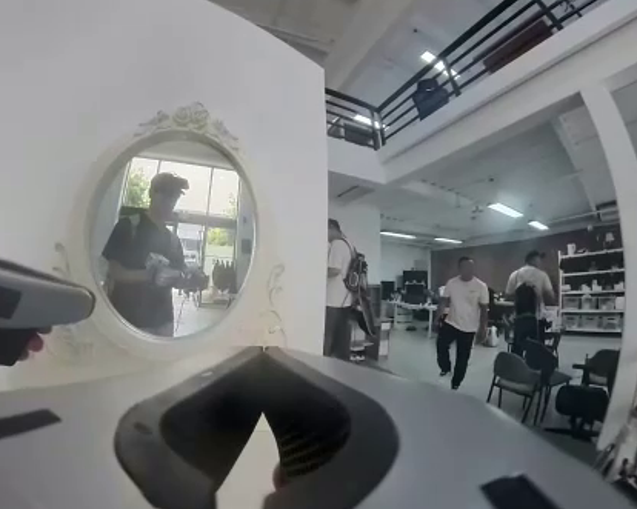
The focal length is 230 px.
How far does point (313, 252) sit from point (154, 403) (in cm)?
68.4

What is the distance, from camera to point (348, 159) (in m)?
2.676

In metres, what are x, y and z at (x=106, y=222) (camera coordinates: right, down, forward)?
(-0.532, -0.073, 0.433)

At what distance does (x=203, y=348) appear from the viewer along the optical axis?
52.4 centimetres

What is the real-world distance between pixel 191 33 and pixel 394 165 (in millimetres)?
2708

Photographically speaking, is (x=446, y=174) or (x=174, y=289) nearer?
(x=174, y=289)

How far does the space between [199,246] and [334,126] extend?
2873 mm

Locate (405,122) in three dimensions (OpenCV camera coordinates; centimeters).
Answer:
(129.5, -182.3, 297.2)

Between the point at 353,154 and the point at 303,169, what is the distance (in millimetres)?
2260

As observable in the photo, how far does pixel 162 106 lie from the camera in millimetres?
475

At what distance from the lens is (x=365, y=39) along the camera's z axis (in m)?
3.089

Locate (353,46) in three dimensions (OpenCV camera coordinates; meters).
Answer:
(0.820, -3.759, 3.368)

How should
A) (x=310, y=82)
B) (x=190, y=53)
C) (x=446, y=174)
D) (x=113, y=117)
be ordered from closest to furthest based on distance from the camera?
(x=113, y=117) → (x=190, y=53) → (x=310, y=82) → (x=446, y=174)

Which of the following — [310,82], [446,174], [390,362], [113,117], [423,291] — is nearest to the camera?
[113,117]

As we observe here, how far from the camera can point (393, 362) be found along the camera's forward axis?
3.757 metres

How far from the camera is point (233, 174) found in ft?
1.986

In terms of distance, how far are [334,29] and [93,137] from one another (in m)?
5.205

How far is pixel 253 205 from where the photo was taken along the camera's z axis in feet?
2.054

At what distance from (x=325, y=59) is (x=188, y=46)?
503.9 cm

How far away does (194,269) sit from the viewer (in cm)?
55.1

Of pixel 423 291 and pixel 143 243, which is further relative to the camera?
pixel 423 291

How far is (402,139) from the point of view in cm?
261.8

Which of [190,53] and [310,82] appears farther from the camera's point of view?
[310,82]
